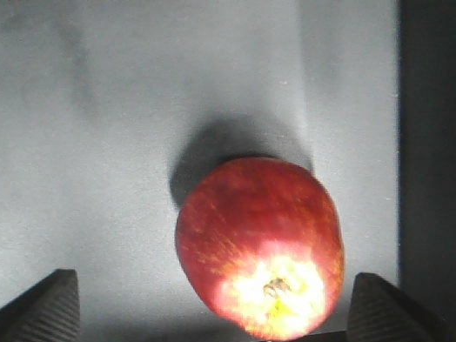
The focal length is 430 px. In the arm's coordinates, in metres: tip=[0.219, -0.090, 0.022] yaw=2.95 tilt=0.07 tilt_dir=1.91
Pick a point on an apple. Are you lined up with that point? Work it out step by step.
Apple: pixel (258, 234)
Where the gripper would land: (215, 214)
Error right in the image ≈ 0.016 m
Error up in the image ≈ -0.002 m
Image right, in the arm's axes = (cos(yaw), sin(yaw)) = (cos(2.95), sin(2.95)) = (-0.982, 0.190)
Image up, in the arm's axes = (-sin(yaw), cos(yaw)) = (-0.190, -0.982)
Move = error right · image right + error up · image up = 0.016 · (-0.982, 0.190) + (-0.002) · (-0.190, -0.982) = (-0.015, 0.005) m
New position = tip + move = (0.219, -0.090) + (-0.015, 0.005) = (0.204, -0.085) m
Distance to move = √((-0.015)² + 0.005²) = 0.016 m
Lined up (within 0.02 m)? 0.016 < 0.02, so yes
